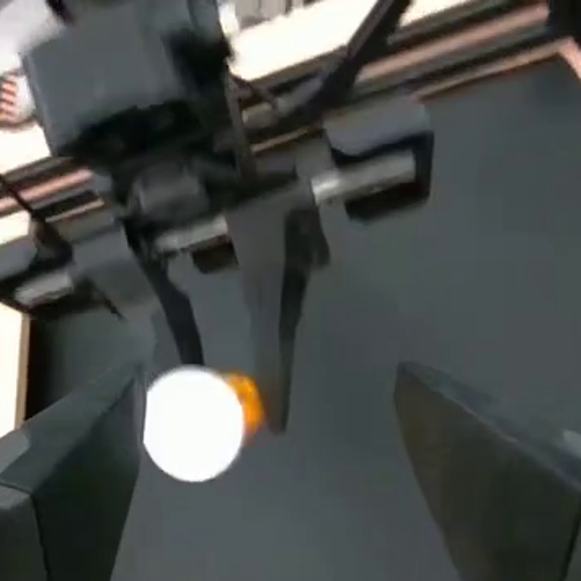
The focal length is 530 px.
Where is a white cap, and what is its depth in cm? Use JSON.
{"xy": [195, 413], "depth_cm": 13.1}
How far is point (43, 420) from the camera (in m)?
0.08
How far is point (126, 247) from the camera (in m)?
0.19
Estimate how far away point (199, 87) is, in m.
0.16
